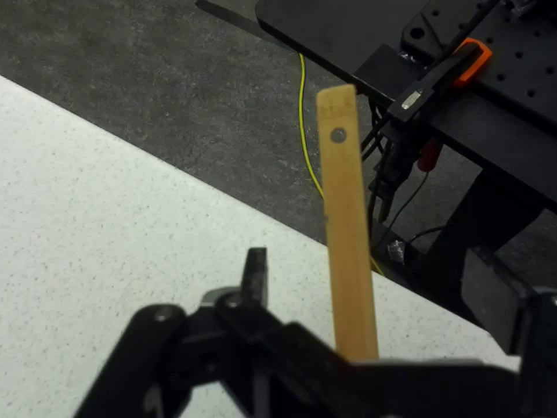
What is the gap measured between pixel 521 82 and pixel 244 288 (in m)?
0.30

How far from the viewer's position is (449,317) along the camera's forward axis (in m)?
0.26

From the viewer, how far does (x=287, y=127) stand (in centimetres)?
138.3

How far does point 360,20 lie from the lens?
387mm

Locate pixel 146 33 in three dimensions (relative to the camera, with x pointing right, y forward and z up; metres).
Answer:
(-0.510, 1.653, 0.679)

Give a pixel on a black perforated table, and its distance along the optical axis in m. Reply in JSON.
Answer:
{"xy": [537, 87], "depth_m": 0.320}

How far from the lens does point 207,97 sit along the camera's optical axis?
4.891ft

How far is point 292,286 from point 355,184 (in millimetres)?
164

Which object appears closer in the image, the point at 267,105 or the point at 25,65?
the point at 267,105

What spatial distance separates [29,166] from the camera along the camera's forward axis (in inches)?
13.74

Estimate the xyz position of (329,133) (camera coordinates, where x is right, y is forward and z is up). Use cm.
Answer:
(1.6, 13.0, 2.3)

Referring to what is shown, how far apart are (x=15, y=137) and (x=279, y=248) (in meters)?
0.25

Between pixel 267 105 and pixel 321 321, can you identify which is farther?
pixel 267 105

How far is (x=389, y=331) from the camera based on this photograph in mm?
258

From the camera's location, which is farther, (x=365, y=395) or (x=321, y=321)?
(x=321, y=321)

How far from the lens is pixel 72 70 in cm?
166.9

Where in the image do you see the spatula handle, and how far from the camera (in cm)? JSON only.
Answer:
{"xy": [348, 232], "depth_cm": 12.4}

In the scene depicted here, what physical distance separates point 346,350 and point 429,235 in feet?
3.58

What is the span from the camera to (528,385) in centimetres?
7.7
